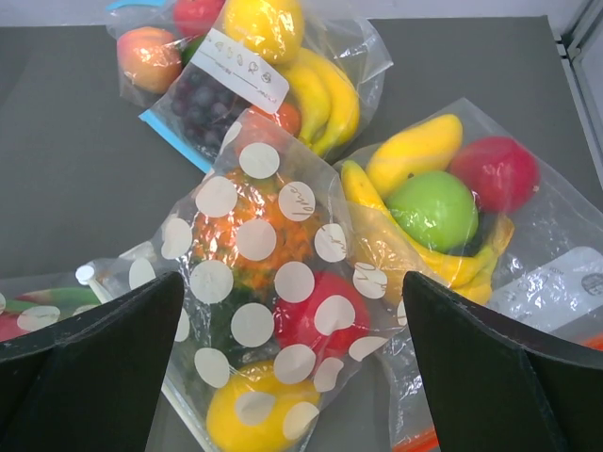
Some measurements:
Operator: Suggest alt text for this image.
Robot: Clear plastic bags of colourful fruit lie between two dark gripper fingers.
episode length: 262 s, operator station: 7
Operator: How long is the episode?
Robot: The episode is 262 s long.
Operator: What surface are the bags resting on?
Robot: a flat dark grey surface
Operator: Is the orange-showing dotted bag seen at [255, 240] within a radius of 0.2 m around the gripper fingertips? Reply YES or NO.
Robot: YES.
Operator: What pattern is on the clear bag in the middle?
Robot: white polka dots
